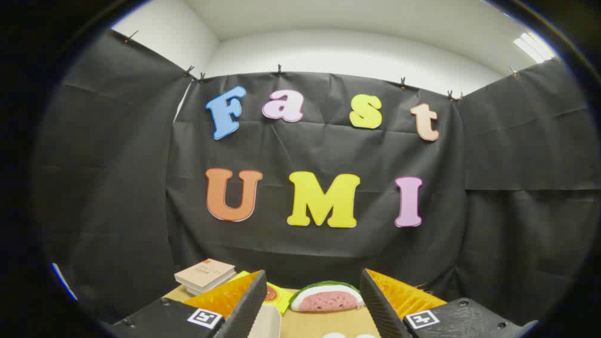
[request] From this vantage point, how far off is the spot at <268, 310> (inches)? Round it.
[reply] about 15 in
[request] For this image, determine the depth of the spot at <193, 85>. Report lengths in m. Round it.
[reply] about 1.08 m
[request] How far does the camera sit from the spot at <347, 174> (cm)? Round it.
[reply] about 91 cm
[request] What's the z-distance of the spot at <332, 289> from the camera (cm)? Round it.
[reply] about 57 cm
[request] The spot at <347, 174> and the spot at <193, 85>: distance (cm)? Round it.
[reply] about 124 cm
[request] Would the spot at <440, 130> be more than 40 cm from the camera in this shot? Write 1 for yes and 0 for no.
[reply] 1
